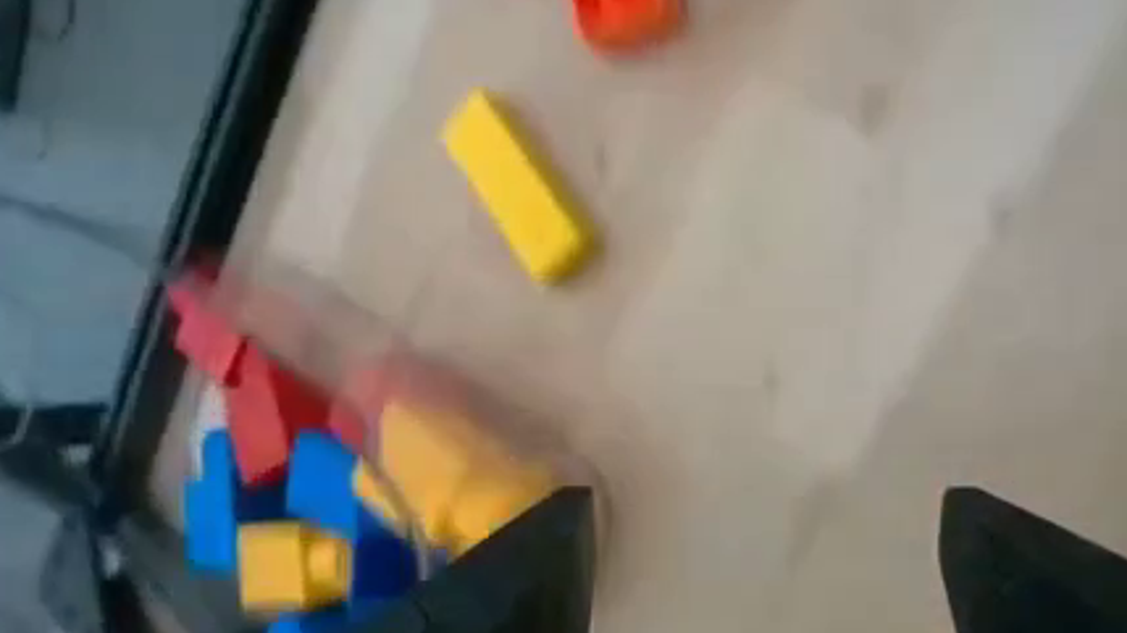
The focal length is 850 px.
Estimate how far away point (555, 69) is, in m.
0.313
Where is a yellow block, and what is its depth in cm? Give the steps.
Location: (539, 219)
Opposite edges: (486, 206), (547, 165)
Size in pixels = √((547 - 486)² + (206 - 165)²) = 73 px
Real size ≈ 2.7 cm
Depth = focal length · real size / size in pixels = 850 · 2.7 / 73 = 31.4 cm
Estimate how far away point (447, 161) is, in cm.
33.7
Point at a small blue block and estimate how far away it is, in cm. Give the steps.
Location: (324, 463)
Opposite edges: (323, 434), (323, 526)
Size in pixels = 526 - 434 = 92 px
Real size ≈ 3.4 cm
Depth = focal length · real size / size in pixels = 850 · 3.4 / 92 = 31.4 cm
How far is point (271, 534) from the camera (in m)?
0.333
